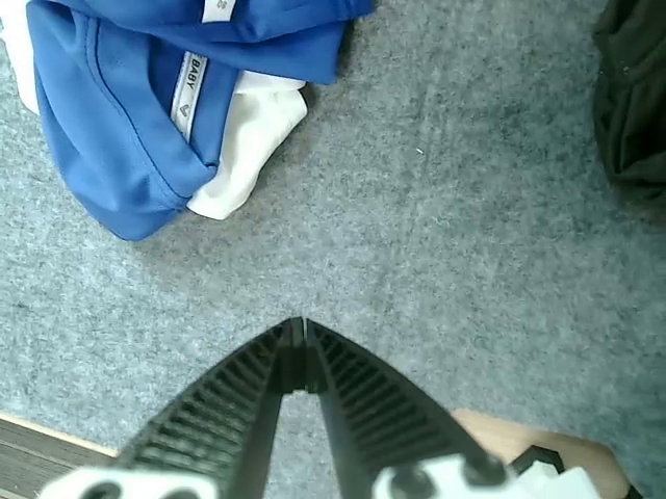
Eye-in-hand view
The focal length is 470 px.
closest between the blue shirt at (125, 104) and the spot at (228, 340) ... The blue shirt at (125, 104).
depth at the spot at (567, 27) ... 21.4 cm.
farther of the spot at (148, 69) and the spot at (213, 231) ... The spot at (213, 231).
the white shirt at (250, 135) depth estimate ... 22.8 cm.
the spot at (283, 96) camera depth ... 22.8 cm.
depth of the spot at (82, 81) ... 20.7 cm.
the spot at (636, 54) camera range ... 18.9 cm.
